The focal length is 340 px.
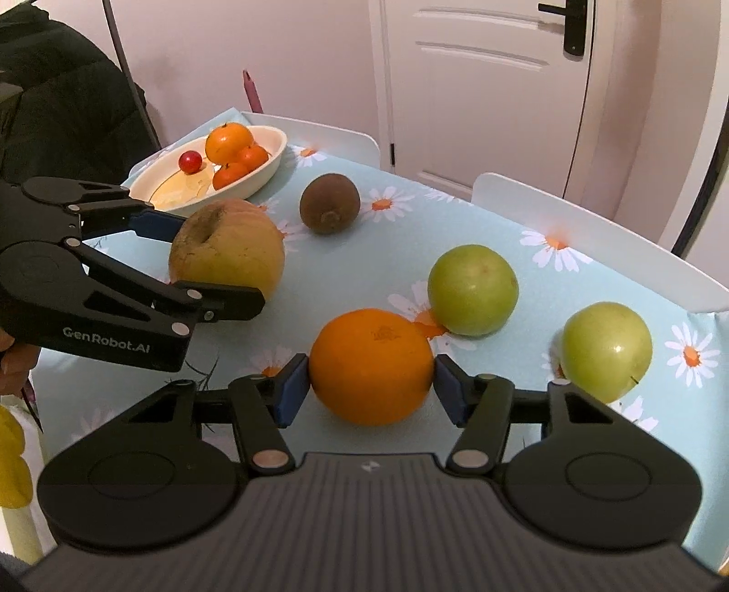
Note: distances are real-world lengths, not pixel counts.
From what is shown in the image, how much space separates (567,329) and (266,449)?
0.536 feet

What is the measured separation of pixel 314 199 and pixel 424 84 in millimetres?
1119

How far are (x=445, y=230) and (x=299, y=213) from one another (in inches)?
5.13

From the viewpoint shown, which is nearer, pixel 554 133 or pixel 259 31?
pixel 259 31

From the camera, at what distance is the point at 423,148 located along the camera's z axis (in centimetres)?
132.0

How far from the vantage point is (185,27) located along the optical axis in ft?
1.98

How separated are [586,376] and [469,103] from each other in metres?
1.16

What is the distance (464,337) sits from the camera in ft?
0.65

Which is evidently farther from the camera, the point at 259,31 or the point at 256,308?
the point at 259,31

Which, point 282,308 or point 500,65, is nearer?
point 282,308

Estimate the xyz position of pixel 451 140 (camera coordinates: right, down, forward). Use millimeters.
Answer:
(319, -548, 1204)

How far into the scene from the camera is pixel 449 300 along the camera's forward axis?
0.18 meters

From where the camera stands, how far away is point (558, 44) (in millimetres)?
696

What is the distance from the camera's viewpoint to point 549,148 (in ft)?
3.12

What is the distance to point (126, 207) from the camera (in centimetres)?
16.2

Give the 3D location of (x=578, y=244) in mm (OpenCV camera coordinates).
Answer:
(165, -29, 230)

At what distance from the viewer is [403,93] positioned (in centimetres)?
119.9

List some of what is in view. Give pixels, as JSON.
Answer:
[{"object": "dark jacket", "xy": [59, 100]}]
